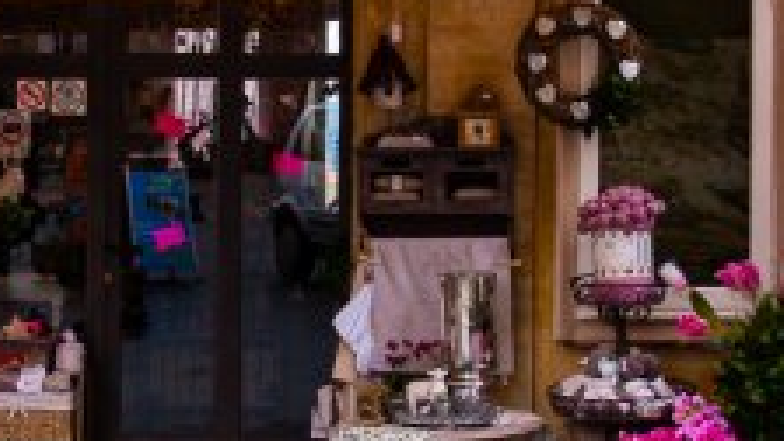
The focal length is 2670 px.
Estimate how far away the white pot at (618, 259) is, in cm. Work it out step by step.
Endpoints: (591, 256), (654, 256)
Actual span ≈ 23.3 cm
Span in the image = 654 - 591 = 63 px
Depth = focal length × actual span / span in the image = 2670 × 23.3 / 63 = 987.5 cm
